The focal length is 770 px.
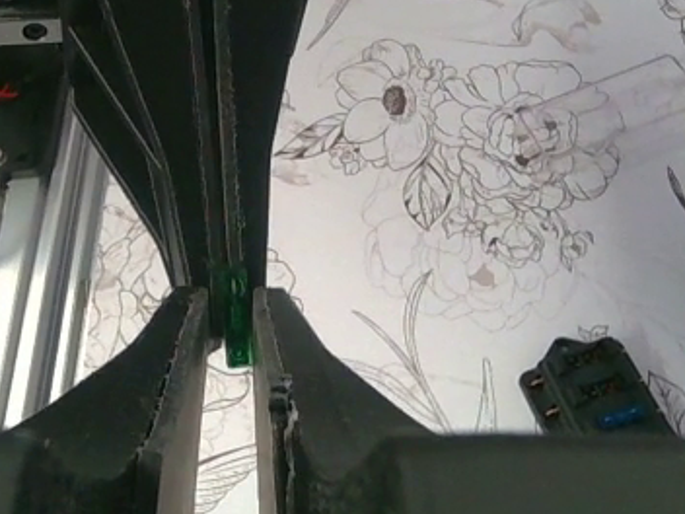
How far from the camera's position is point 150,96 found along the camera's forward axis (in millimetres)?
142

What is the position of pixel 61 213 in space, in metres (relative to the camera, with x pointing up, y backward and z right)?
(0.028, -0.476, -0.181)

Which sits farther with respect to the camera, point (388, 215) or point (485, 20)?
point (485, 20)

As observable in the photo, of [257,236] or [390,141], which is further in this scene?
[390,141]

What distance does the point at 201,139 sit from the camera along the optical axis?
147 millimetres

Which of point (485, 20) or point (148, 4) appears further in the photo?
point (485, 20)

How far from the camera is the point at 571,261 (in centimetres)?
42.5

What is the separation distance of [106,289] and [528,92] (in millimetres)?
281

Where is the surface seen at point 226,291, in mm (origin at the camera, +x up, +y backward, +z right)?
(-7, -156, -24)

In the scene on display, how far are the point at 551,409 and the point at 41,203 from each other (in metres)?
0.33

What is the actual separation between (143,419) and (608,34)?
47.2cm

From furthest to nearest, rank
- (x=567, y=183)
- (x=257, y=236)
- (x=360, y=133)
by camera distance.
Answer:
1. (x=360, y=133)
2. (x=567, y=183)
3. (x=257, y=236)

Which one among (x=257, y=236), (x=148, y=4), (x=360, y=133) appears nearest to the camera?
(x=148, y=4)

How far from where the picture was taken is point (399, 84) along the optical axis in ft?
1.60

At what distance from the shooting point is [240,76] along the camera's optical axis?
146mm

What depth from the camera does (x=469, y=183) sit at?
17.79 inches

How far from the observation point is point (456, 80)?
48.5 cm

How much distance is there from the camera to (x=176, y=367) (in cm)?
9.9

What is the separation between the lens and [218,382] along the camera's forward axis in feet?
1.36

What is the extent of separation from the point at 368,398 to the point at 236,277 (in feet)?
0.23

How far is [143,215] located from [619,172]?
0.34m

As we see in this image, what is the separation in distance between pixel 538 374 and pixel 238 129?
27.8 cm

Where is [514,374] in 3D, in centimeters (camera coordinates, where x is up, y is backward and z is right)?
(-5.8, -40.2, 8.5)
